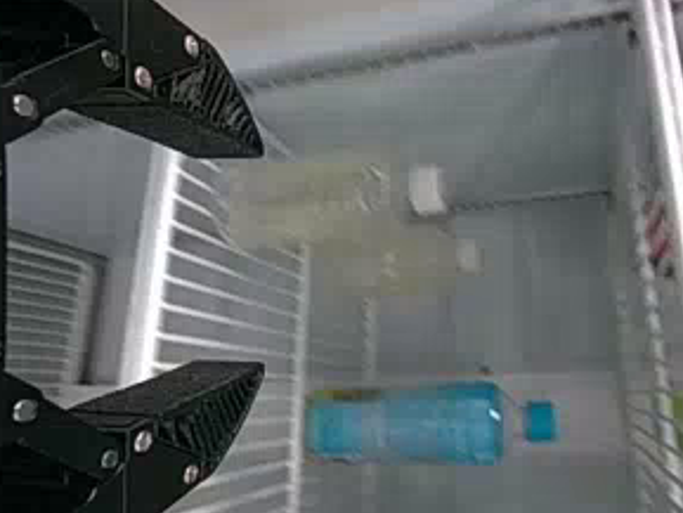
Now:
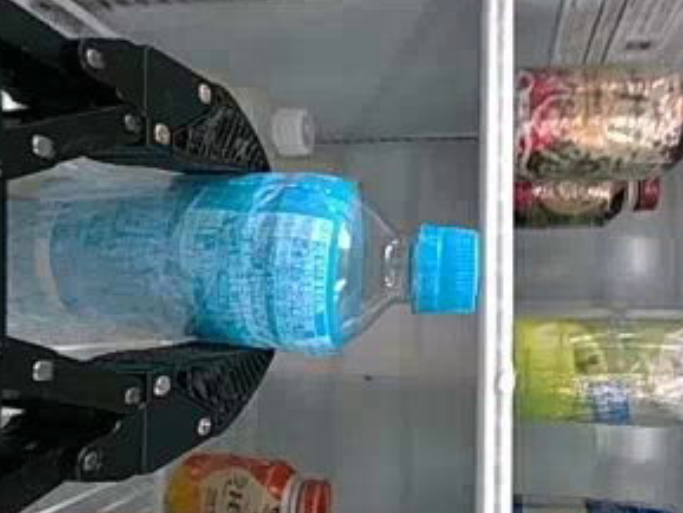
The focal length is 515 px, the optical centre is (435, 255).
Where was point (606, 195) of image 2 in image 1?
out of view
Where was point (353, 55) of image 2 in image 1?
[471, 116]
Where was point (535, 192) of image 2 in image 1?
hidden
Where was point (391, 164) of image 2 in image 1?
[495, 228]
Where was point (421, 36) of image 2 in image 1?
[544, 87]
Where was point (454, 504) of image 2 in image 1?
out of view
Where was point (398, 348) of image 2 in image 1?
hidden
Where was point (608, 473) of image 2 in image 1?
out of view
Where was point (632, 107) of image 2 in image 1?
out of view
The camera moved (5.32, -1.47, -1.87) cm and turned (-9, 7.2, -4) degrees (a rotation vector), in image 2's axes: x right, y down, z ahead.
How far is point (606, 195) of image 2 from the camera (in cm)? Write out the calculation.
In image 1: out of view, so can't triangulate
Estimated depth ≈ 42.1 cm
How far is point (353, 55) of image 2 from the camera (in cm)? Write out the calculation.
In image 1: (471, 116)
Lens distortion: small
With the camera's turn undone = (471, 116) rotated by (9, -7.2, 4) degrees = (419, 26)
Shift in x = 419 - 353 = 66 px
Pixels from centre = 419 - 435 = -16 px
Depth = (focal length · move right - pixels from centre · move ahead) / shift = (515 · 5.32 - (-16) · (-1.87)) / 66 = (2739.8 - 29.92) / 66 = 2709.88 / 66 = 41.1 cm
